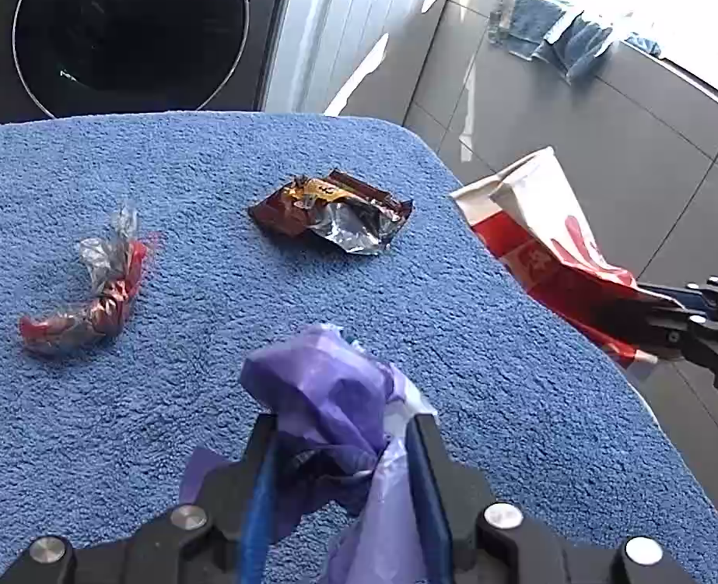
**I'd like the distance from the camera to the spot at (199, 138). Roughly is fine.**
0.41 m

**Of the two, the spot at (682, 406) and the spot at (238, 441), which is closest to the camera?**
the spot at (238, 441)

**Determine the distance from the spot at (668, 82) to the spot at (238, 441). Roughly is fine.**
0.80 m

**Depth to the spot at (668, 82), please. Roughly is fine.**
0.61 m

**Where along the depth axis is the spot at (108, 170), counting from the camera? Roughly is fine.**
0.35 m

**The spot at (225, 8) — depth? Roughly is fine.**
0.81 m

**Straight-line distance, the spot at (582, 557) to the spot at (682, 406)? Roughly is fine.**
0.80 m

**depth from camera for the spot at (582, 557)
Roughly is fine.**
0.07 m

